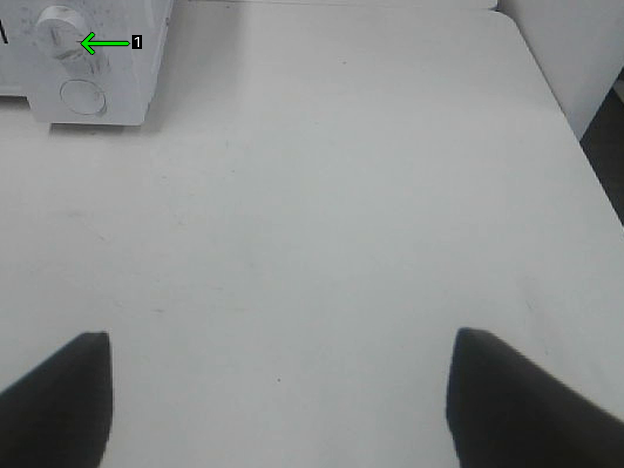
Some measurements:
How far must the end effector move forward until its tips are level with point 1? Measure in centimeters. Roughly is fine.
35 centimeters from the fingertips.
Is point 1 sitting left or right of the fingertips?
Confirmed: left.
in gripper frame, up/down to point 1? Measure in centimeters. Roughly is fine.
Shift 4 centimeters up to line up.
